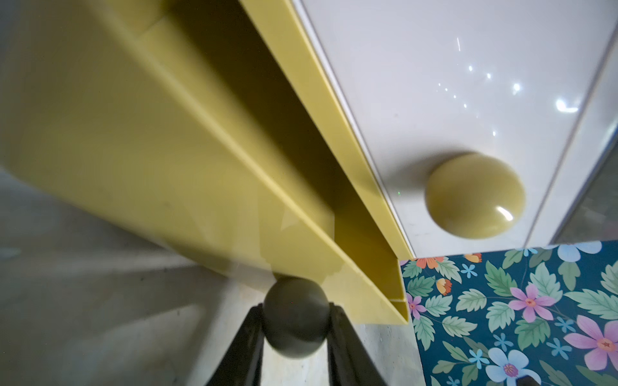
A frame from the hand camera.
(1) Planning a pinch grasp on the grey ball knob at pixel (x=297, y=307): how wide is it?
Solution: 2.5 centimetres
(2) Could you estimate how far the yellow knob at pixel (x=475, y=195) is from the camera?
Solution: 7.0 centimetres
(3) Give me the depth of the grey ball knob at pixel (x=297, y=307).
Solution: 8.1 centimetres
